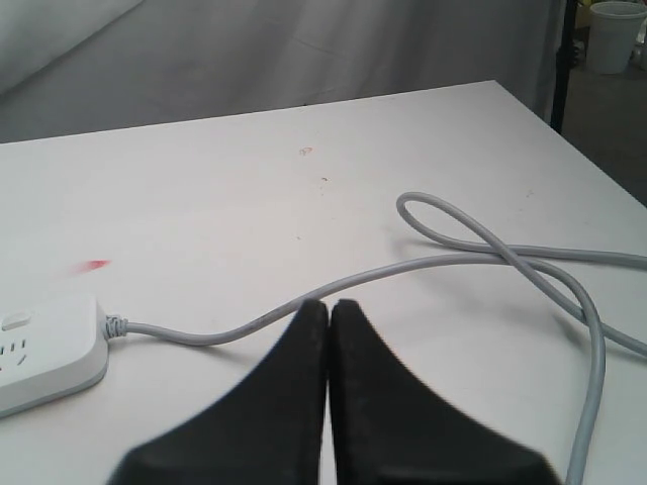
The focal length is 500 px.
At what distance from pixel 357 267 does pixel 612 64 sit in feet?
8.107

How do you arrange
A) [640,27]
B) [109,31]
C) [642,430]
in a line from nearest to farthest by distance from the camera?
[642,430], [109,31], [640,27]

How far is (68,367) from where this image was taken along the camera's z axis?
311 mm

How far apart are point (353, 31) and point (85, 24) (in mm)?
462

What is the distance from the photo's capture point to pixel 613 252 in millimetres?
394

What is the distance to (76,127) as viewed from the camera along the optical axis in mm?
926

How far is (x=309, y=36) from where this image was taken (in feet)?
3.025

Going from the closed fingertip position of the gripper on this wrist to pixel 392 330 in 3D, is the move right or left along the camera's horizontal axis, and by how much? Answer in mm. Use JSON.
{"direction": "right", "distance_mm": 48}

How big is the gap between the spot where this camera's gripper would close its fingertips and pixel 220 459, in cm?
6.9

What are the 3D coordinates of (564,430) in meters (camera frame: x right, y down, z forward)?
(0.135, 0.117, 0.280)

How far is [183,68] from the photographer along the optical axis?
2.968 ft

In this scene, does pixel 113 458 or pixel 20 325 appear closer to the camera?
pixel 113 458

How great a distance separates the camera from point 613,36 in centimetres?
227.0

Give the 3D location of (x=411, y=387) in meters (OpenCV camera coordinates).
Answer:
(0.014, 0.026, 0.078)

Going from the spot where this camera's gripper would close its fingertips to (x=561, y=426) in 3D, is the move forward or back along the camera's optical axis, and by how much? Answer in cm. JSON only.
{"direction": "forward", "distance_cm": 16.2}

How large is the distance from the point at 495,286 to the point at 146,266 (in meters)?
0.283

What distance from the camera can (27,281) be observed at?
41.9 cm

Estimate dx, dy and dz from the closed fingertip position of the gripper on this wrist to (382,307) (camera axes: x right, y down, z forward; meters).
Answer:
(0.043, 0.031, 0.245)

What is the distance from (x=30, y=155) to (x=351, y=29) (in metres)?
0.585

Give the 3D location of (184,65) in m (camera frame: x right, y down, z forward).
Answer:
(-0.247, -0.279, 0.902)

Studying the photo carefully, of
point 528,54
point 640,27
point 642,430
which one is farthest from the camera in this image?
point 640,27

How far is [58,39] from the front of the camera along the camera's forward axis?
84.0 cm

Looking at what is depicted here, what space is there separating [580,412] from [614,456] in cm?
2.8

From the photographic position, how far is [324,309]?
11.1 centimetres

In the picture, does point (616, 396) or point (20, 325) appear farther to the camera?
point (20, 325)

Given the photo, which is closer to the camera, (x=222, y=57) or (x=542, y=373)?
(x=542, y=373)

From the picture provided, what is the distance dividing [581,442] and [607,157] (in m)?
1.830
